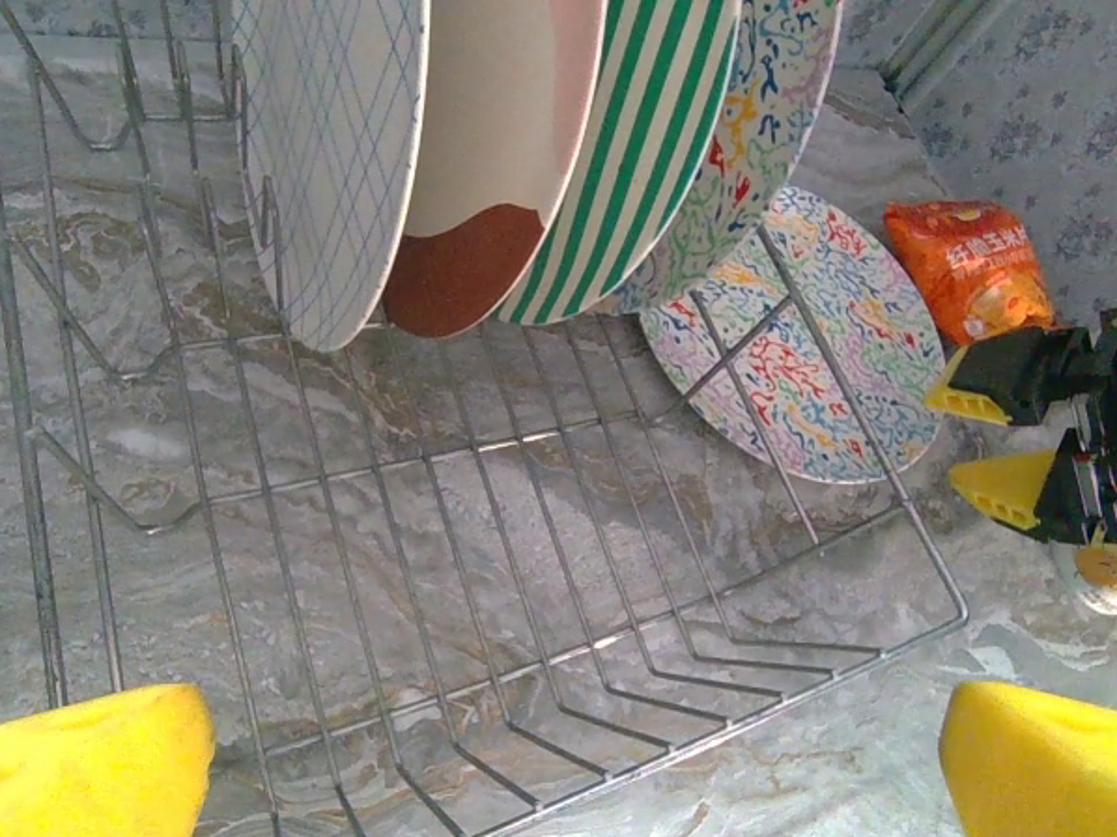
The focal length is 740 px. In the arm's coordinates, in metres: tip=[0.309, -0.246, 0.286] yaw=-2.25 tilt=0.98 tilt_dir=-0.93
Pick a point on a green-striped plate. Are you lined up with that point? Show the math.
Green-striped plate: pixel (665, 47)
Going straight down, the gripper lands at: (369, 804)
Offset right in the image ≈ 0.064 m
Offset up in the image ≈ 0.268 m
Image right, in the arm's axes = (cos(yaw), sin(yaw)) = (cos(-2.25), sin(-2.25)) = (-0.628, -0.778)
Image up, in the arm's axes = (-sin(yaw), cos(yaw)) = (0.778, -0.628)
Move = offset right × image right + offset up × image up = 0.064 × (-0.628, -0.778) + 0.268 × (0.778, -0.628) = (0.168, -0.218) m
Goal = tip + move = (0.309, -0.246) + (0.168, -0.218) = (0.477, -0.464) m
Distance to move = √(0.168² + (-0.218)²) = 0.275 m
Lined up (within 0.02 m)? 0.275 ≥ 0.02, so no
